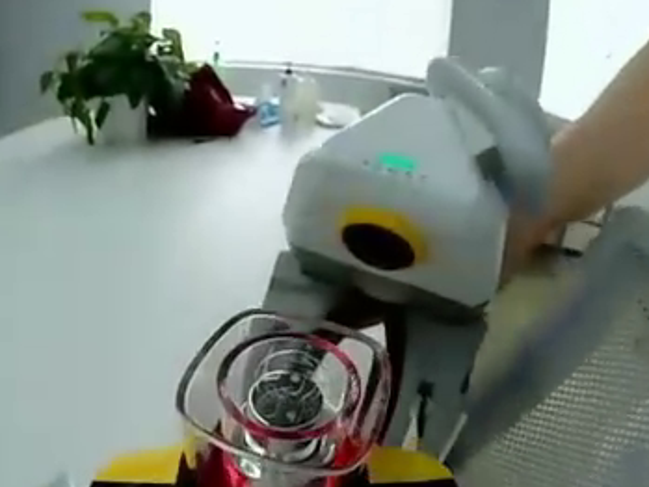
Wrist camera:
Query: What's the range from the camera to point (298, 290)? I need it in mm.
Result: 158 mm.
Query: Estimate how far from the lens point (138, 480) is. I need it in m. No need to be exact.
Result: 0.08 m.
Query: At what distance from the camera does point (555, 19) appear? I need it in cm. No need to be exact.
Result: 191 cm.
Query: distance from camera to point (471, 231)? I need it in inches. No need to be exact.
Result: 4 in.
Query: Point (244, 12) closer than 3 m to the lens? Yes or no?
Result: Yes.
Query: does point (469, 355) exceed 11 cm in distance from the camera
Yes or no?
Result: Yes.
